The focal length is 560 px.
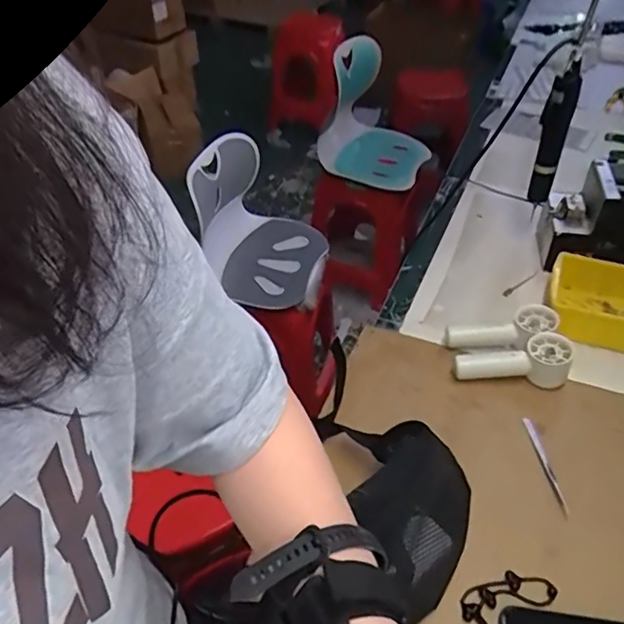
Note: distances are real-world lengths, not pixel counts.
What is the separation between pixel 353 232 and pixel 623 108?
102.6 cm

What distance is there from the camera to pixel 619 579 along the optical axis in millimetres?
551

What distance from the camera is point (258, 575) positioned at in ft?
0.931

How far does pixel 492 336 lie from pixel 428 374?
0.120 m

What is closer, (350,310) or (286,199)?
(350,310)

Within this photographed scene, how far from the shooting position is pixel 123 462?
270 mm

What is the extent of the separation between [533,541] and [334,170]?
121.7cm

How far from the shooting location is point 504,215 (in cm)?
103.1

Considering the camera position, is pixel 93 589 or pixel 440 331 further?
pixel 440 331

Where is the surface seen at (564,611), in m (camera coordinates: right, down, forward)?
(0.243, 0.289, 0.537)

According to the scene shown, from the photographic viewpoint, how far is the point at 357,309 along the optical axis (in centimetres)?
180.3

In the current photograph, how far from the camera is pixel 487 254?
38.74 inches

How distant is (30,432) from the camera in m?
0.194

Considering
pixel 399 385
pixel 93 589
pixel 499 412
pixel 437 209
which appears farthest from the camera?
pixel 437 209

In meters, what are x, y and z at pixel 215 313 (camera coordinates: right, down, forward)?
(-0.053, 0.001, 0.304)

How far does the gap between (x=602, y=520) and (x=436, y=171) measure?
1.604 metres

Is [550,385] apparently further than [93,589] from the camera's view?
Yes

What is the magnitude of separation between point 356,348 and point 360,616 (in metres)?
0.555

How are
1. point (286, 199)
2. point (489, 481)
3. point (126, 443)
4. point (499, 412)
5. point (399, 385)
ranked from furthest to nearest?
1. point (286, 199)
2. point (399, 385)
3. point (499, 412)
4. point (489, 481)
5. point (126, 443)

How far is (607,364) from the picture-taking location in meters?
0.763

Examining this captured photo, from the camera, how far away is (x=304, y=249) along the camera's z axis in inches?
52.67

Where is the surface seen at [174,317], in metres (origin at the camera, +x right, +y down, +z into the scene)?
(-0.068, 0.003, 0.277)
